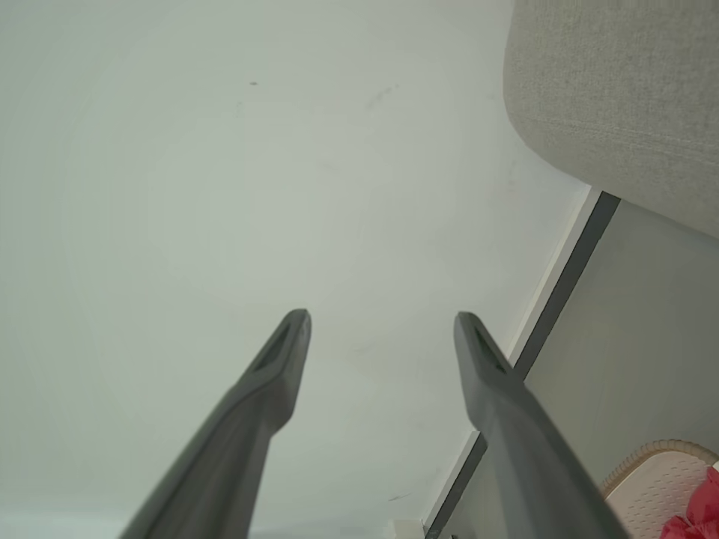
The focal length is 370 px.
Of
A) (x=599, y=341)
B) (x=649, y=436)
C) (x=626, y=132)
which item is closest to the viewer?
(x=626, y=132)

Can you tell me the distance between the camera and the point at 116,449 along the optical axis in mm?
769

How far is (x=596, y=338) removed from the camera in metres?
0.584

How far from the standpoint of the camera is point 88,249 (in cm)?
57.9

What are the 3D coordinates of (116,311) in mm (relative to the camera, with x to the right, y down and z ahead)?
(-411, 71, 627)

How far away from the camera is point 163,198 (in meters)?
0.554

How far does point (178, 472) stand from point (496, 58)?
585mm

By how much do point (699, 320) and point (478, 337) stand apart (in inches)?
20.71

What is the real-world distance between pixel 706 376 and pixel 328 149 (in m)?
0.582

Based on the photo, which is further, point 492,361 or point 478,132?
point 478,132

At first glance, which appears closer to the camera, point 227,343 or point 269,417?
point 269,417

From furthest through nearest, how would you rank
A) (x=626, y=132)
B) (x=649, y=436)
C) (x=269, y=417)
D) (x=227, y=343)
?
(x=227, y=343)
(x=649, y=436)
(x=626, y=132)
(x=269, y=417)

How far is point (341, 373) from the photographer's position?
72.1cm

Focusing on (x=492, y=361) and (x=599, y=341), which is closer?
(x=492, y=361)

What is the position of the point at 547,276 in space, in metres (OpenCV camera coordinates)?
(0.344, 0.012, 0.643)

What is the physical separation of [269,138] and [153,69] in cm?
15.8

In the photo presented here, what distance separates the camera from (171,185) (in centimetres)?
54.7

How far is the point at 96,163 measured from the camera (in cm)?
52.7

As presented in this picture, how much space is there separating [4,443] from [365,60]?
1.010 m

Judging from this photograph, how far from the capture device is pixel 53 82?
0.480m

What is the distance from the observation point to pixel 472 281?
2.124ft

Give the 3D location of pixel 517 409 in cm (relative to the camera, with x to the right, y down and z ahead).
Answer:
(3.2, 2.8, 7.0)

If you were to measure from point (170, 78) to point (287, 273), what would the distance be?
306 millimetres
